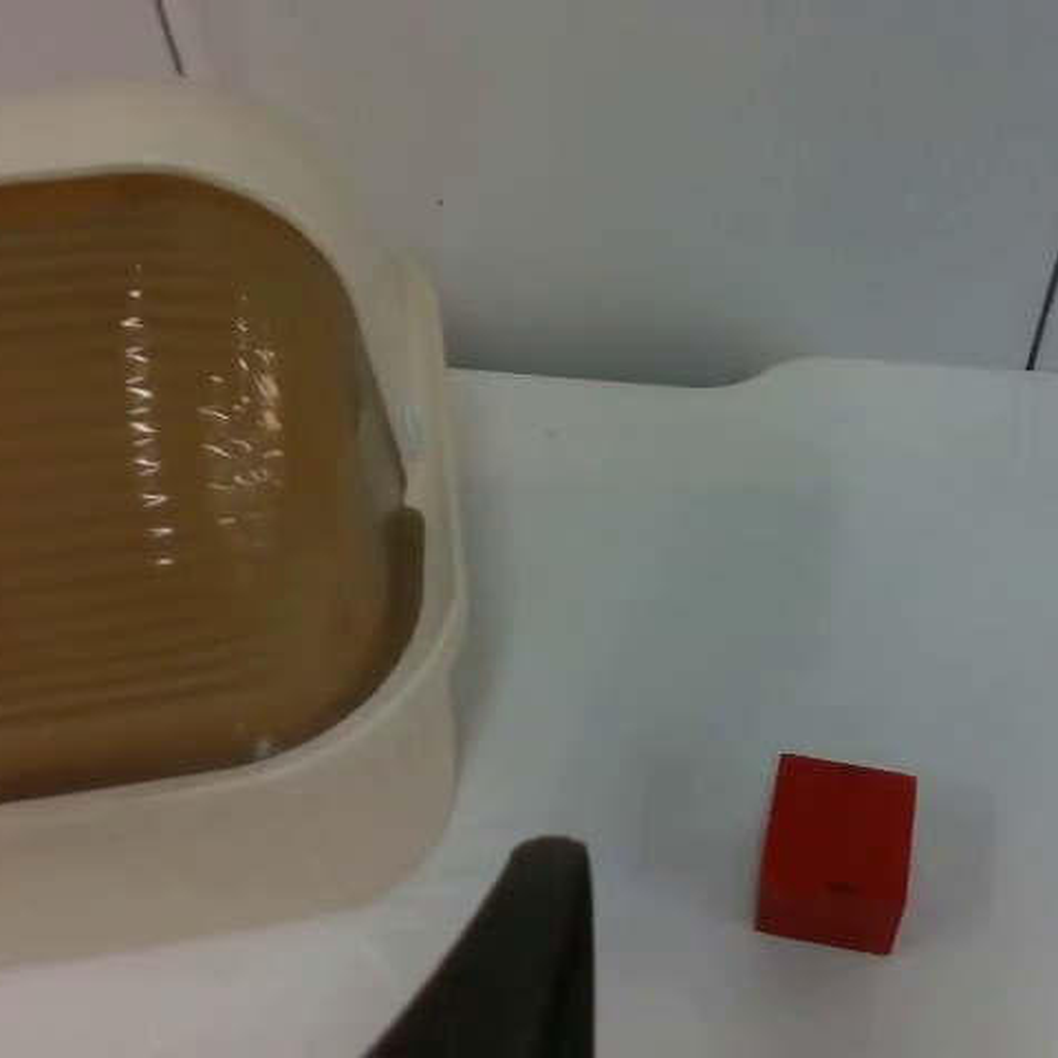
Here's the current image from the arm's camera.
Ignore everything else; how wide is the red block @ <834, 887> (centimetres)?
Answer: Approximately 4.9 cm
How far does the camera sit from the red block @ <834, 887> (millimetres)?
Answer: Approximately 459 mm
